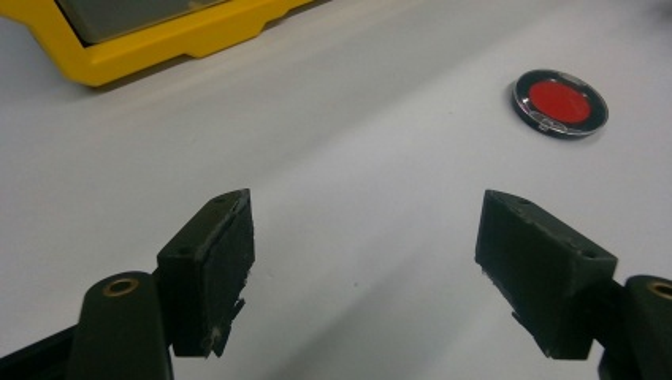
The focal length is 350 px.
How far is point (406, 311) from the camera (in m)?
0.160
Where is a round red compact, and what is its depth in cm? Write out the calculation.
Pixel: (558, 105)
Opposite edges: (515, 83), (601, 126)
Size in pixels = √((601 − 515)² + (126 − 83)²) = 96 px
Physical size ≈ 6.1 cm
Distance = focal length × physical size ÷ size in pixels = 350 × 6.1 ÷ 96 = 22.2 cm
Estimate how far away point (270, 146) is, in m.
0.208
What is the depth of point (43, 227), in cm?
16.9
